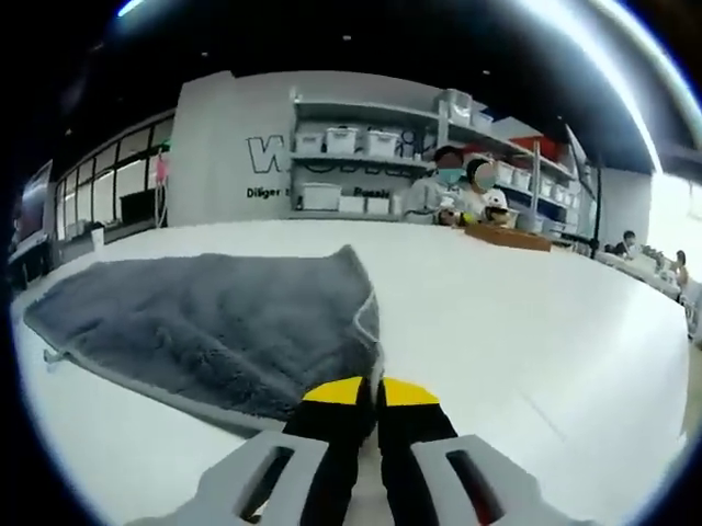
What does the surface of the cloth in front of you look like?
It looks soft and fuzzy, with creases and a paler edge.
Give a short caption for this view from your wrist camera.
Gripper at the edge of a grey cloth on a white table
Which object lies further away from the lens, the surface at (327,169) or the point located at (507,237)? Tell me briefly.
The surface at (327,169) is further.
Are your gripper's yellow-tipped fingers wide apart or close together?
Close together
